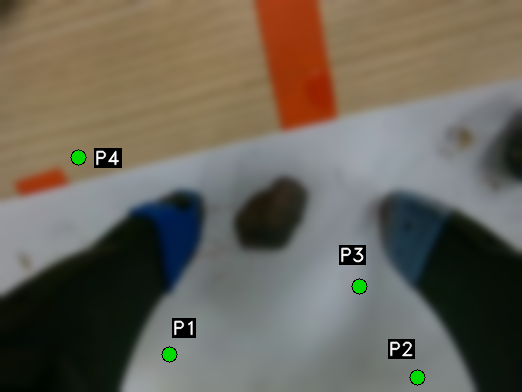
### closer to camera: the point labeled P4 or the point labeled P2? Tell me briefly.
The nearer one is the point labeled P4.

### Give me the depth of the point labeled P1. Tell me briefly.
Around 0.144m.

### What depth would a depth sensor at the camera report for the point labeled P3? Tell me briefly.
I'd say 0.133m.

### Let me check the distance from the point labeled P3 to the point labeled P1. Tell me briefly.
My estimate is 0.090m.

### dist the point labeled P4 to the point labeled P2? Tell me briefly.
It's about 0.174m.

